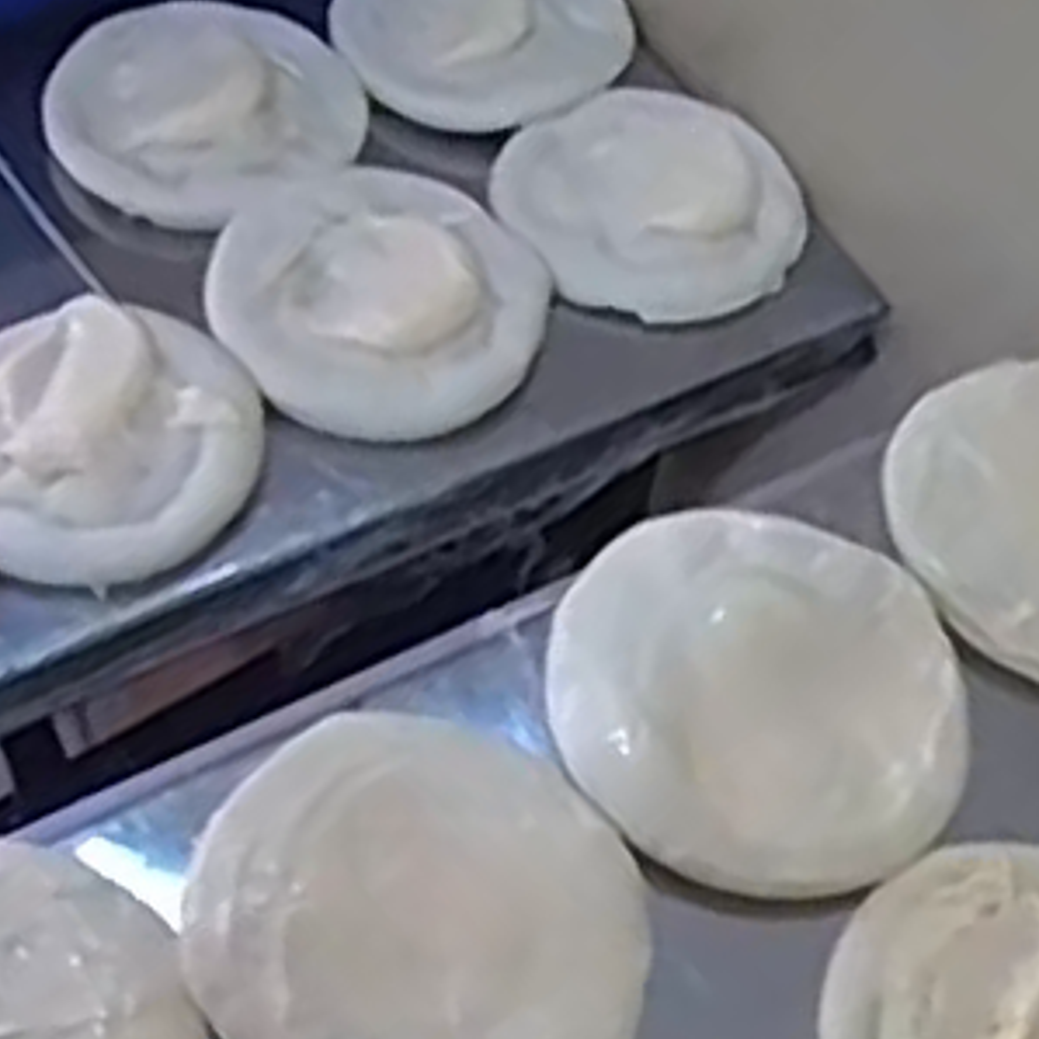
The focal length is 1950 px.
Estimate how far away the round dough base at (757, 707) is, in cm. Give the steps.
Edge pixels: (545, 707), (967, 707)
Actual span ≈ 14.9 cm
Span in the image = 967 - 545 = 422 px
Depth = focal length × actual span / span in the image = 1950 × 14.9 / 422 = 68.9 cm
